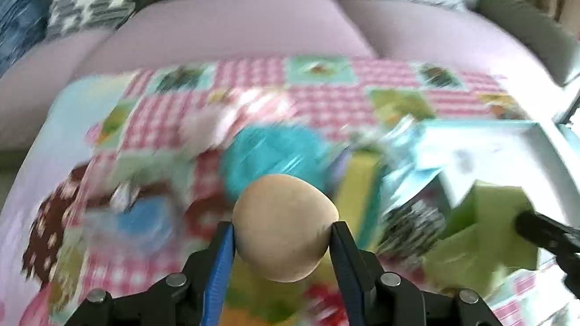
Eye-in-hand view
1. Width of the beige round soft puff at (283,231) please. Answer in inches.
1.9 inches
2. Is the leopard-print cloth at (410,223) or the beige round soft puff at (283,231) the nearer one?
the beige round soft puff
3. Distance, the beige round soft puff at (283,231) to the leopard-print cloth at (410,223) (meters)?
0.177 meters
